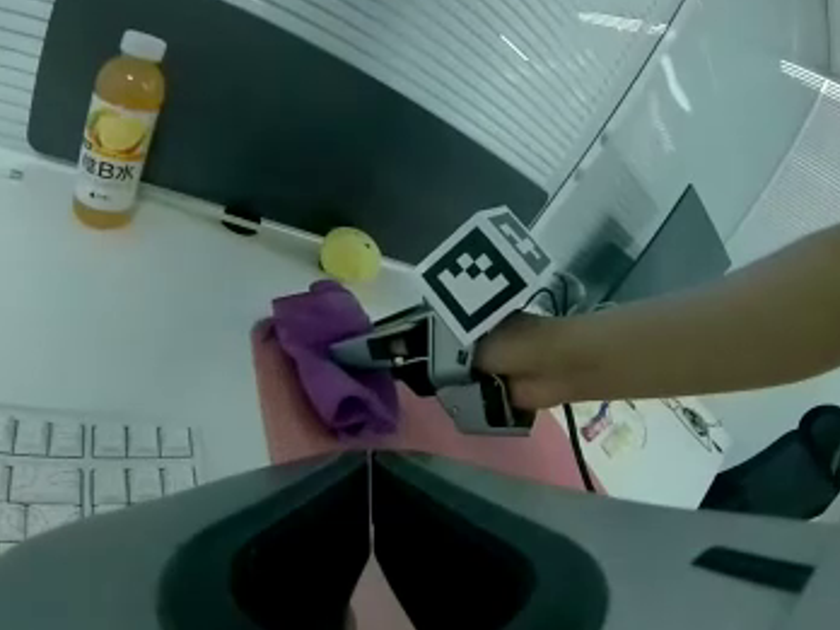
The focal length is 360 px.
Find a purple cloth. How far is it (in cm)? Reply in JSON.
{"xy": [358, 404], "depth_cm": 29.8}
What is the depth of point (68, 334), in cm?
22.8
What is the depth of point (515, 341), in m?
0.23
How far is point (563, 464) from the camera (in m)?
0.41
